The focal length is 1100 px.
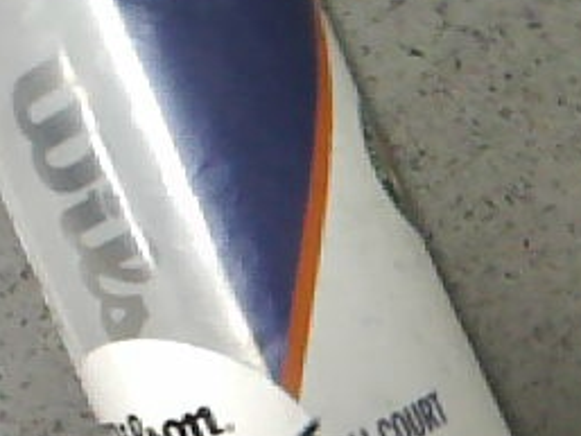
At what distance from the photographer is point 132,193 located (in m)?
0.180

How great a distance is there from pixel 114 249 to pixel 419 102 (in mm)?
100

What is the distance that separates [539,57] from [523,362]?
71mm

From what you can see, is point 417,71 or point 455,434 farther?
point 417,71

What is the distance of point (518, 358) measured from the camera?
25.3 centimetres

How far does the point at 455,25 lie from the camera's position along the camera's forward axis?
25.9 cm

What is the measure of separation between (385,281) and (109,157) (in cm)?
5.1

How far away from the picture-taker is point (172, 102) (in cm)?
17.9

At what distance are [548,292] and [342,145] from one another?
8.7cm

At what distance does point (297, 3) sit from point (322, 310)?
55mm

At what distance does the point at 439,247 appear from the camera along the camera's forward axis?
253 millimetres

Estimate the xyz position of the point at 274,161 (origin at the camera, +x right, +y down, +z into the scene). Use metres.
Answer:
(-0.003, -0.009, 0.183)

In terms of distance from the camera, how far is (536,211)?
25.7 centimetres

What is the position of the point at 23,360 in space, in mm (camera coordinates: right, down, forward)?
(-57, 30, 235)

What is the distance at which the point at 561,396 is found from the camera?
0.254 metres

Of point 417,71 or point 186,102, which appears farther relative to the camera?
point 417,71

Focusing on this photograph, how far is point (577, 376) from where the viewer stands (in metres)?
0.255

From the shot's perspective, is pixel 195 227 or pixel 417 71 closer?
pixel 195 227

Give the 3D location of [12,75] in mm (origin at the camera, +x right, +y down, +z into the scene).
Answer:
(-46, -24, 185)

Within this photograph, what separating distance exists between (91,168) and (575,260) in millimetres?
126

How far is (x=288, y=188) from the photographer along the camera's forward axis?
0.601ft
